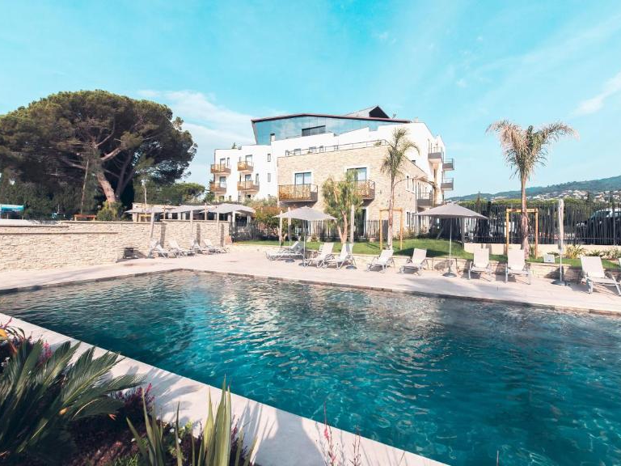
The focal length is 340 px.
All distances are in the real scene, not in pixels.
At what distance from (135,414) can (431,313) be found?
5.97m

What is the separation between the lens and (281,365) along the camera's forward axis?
4.85m

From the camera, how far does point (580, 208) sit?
48.0 feet

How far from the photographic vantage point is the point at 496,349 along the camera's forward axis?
5272 mm

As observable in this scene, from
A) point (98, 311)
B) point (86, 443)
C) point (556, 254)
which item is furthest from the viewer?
point (556, 254)

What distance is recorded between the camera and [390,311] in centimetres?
748

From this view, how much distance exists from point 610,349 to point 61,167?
119 ft

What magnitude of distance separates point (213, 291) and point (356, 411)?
6.79 meters

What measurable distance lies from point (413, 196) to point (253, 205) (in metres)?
13.3

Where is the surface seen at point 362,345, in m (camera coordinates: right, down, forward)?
(0.87, 1.84, 5.52)

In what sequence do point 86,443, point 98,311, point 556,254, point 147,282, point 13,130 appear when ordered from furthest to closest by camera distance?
point 13,130 → point 556,254 → point 147,282 → point 98,311 → point 86,443

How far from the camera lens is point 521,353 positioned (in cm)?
506

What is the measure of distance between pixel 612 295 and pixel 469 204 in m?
12.8

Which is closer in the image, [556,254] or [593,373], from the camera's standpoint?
[593,373]

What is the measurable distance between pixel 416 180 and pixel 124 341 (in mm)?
24692

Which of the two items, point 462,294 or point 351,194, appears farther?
point 351,194

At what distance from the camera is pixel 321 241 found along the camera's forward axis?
22.8 m

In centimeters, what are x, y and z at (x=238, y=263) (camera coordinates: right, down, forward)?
(-304, 131, 1487)

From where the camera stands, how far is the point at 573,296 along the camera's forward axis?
8.13 meters

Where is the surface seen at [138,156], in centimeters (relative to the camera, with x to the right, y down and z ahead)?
(-1604, -719, 3293)

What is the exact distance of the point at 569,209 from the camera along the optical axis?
14.9 meters

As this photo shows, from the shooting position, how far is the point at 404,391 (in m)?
4.09
